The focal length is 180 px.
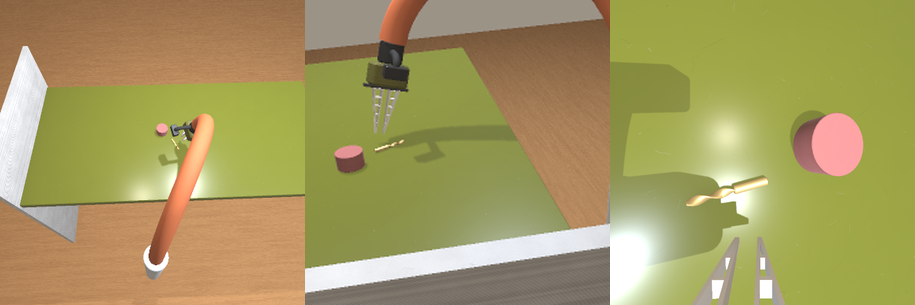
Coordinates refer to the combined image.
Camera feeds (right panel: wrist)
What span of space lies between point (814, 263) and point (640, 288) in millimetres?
146

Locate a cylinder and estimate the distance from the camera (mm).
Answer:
(829, 145), 142 mm

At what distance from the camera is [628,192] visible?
0.124 meters

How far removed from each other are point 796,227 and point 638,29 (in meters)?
0.205

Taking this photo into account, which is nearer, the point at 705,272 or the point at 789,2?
the point at 705,272

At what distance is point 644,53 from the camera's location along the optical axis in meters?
0.128

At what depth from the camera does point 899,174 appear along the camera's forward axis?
0.699 feet

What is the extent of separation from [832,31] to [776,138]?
0.132 meters

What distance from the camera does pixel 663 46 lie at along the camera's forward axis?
0.132m

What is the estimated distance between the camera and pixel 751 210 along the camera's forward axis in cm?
15.2

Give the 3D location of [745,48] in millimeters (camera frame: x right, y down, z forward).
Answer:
(-14, -91, 153)

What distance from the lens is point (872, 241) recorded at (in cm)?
19.7

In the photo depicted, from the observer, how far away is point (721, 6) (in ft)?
0.483

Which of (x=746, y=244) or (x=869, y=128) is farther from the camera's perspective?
(x=869, y=128)

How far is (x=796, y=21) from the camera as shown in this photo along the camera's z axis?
170mm

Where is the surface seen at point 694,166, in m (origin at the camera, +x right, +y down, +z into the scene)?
(-0.053, 0.011, 0.138)

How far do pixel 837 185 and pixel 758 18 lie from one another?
17.7cm

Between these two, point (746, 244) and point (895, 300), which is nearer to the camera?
point (746, 244)
